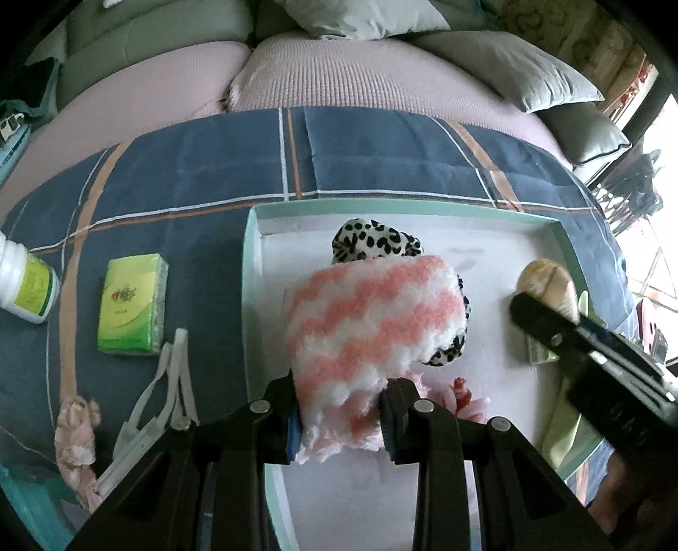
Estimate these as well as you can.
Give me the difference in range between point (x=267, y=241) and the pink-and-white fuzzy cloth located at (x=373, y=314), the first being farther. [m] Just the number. 0.081
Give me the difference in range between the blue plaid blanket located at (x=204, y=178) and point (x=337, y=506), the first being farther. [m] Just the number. 0.069
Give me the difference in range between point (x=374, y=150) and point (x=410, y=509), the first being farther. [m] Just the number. 0.102
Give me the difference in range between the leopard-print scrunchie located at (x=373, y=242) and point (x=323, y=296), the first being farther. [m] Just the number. 0.026
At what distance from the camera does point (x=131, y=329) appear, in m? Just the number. 0.118
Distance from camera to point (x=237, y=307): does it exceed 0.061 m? Yes.
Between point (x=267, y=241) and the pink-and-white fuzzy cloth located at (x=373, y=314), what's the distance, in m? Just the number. 0.108
